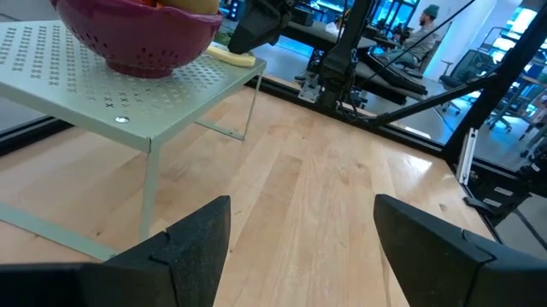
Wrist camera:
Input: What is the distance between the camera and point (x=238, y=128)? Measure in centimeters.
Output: It's 56.2 cm away.
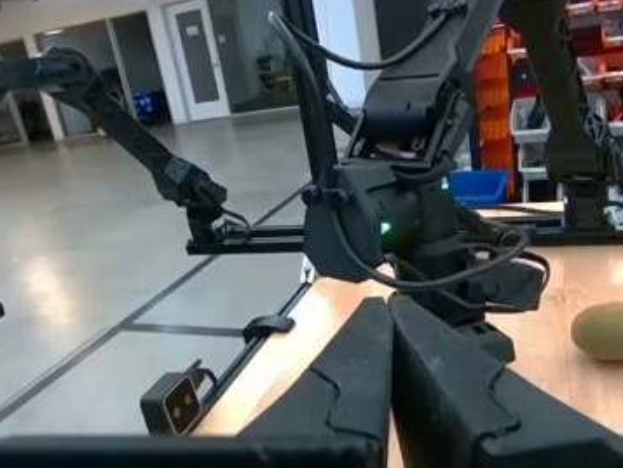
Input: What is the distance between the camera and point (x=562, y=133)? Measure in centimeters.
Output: It's 66.9 cm away.
